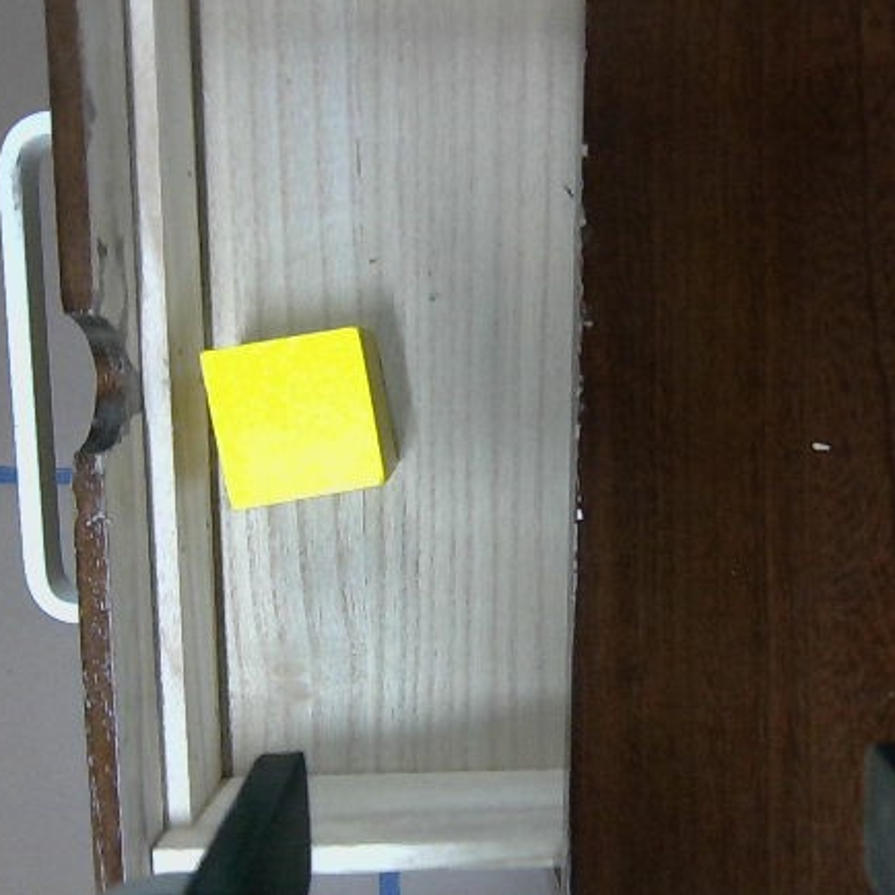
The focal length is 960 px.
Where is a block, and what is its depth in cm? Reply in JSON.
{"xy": [297, 405], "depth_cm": 28.6}
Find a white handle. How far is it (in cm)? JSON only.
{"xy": [27, 145], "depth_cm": 29.5}
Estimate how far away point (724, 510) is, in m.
0.261
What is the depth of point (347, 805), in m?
0.328
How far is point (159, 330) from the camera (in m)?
0.291
